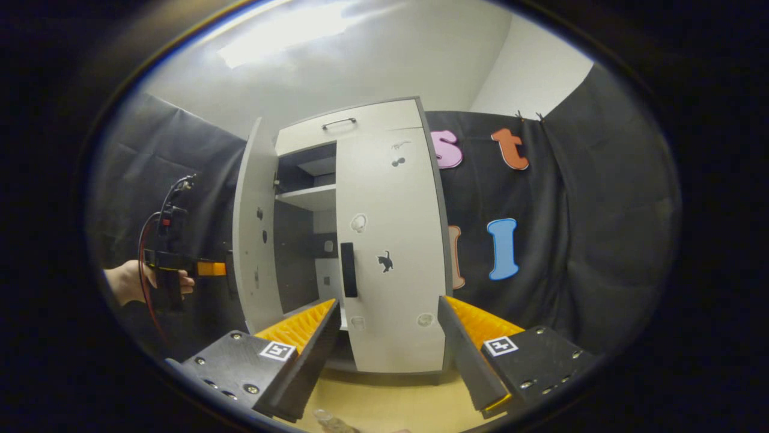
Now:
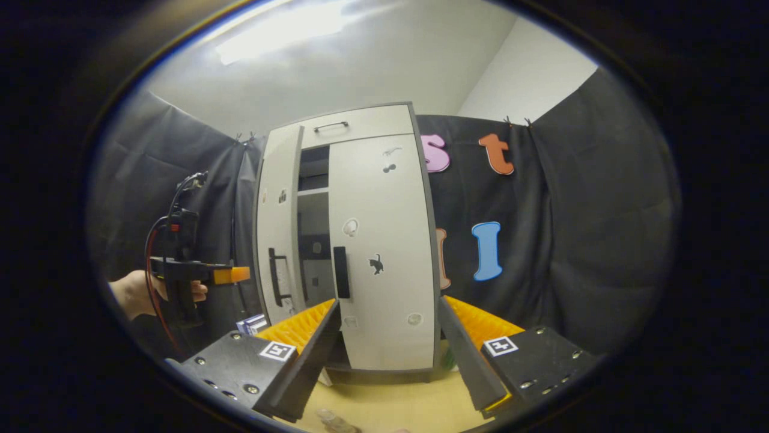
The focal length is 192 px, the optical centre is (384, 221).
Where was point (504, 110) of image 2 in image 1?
[515, 105]
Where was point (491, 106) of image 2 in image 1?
[502, 101]
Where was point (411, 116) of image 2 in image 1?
[420, 111]
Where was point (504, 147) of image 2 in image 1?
[518, 141]
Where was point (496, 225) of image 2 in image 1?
[512, 222]
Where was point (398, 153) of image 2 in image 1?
[406, 146]
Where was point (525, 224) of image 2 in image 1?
[541, 220]
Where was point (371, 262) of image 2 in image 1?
[380, 259]
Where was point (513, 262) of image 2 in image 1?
[530, 261]
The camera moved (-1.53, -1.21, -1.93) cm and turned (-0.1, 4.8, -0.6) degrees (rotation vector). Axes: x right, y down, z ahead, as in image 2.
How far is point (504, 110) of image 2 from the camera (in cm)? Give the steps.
Match in image 1: (515, 105)
Lens distortion: too large to triangulate
Estimated depth: about 125.6 cm
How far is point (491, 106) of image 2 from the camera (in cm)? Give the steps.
Match in image 1: (502, 101)
Lens distortion: too large to triangulate
Estimated depth: about 144.6 cm
